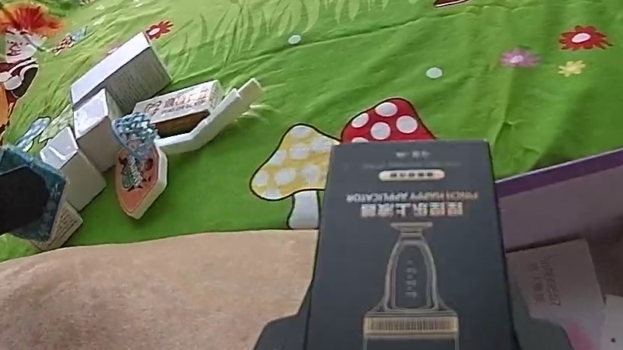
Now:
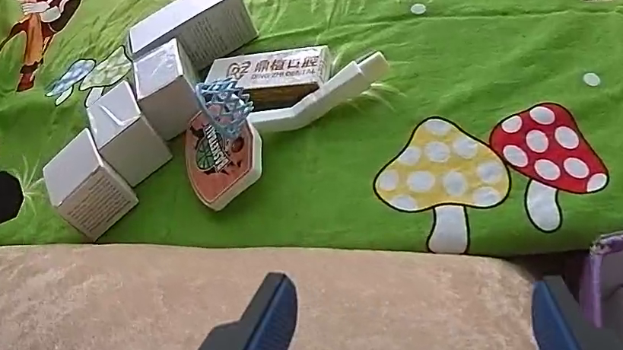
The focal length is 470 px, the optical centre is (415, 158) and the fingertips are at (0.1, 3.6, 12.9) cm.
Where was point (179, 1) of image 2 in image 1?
[108, 58]
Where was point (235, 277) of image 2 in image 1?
[139, 261]
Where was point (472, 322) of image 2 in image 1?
[300, 271]
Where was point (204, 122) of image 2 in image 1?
[127, 152]
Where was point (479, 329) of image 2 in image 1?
[303, 275]
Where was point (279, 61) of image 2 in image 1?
[182, 97]
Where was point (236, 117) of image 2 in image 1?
[146, 143]
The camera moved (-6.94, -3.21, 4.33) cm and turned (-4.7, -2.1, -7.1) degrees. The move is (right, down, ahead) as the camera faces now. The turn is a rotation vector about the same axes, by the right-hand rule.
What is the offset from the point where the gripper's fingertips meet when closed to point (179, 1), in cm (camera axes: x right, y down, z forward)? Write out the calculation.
In image 1: (108, 58)
Lens distortion: too large to triangulate
Estimated depth ~ 28.2 cm
Right of the camera ~ -16.4 cm
Down from the camera ~ -10.9 cm
From the fingertips = (right, down, depth) - fingertips = (-16.4, -10.9, 28.2) - (0.1, 3.6, 12.9) = (-16.5, -14.5, 15.3) cm
Between the fingers? no
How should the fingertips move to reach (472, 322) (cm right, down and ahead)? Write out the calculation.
In image 1: (300, 271)
Lens distortion: small
Without the rotation = (300, 271) rotated by (4.7, 2.1, 7.1) degrees = (309, 217)
Disparity in x = 309 - 472 = -163 px
Pixels from centre = 309 - 415 = -106 px
Depth = (focal length * move right - pixels from centre * move ahead) / disparity = (470 * (-6.94) - (-106) * 4.33) / (-163) = (-3261.8 - (-458.98)) / (-163) = -2802.82 / (-163) = 17.2 cm
Right of the camera ~ 2.2 cm
Down from the camera ~ 6.3 cm
From the fingertips = (right, down, depth) - fingertips = (2.2, 6.3, 17.2) - (0.1, 3.6, 12.9) = (2.1, 2.7, 4.3) cm
Between the fingers? no
